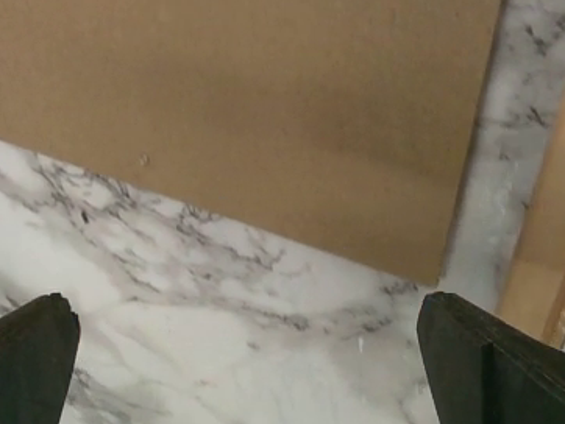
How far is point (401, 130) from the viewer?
189 millimetres

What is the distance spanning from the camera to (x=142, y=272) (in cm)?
27.8

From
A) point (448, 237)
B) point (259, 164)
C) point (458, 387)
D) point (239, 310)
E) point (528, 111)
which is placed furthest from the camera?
point (239, 310)

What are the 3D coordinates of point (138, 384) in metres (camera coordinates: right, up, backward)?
(-0.074, -0.088, -0.310)

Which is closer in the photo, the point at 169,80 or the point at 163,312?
the point at 169,80

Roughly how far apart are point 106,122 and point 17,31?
0.058 meters

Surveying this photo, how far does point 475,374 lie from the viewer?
113 mm

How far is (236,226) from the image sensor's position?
0.788ft

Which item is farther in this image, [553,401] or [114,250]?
[114,250]

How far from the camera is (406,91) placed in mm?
184

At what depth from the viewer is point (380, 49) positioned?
0.604 ft

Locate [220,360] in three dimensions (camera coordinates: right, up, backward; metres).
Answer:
(-0.028, -0.067, -0.272)

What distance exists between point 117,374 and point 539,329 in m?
0.220

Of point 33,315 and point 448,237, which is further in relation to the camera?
point 448,237

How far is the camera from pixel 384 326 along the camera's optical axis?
22.1 centimetres

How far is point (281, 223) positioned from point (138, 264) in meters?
0.086

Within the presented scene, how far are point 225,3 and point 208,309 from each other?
0.127 metres

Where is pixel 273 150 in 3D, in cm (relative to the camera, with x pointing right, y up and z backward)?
(-0.3, 2.1, -21.5)

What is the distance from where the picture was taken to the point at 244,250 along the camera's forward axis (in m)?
0.243

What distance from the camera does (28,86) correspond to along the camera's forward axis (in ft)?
0.881

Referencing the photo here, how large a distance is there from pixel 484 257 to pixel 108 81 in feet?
0.513

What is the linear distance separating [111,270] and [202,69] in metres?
0.118

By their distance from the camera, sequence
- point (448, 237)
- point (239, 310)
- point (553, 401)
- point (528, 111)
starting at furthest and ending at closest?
point (239, 310) > point (448, 237) > point (528, 111) > point (553, 401)
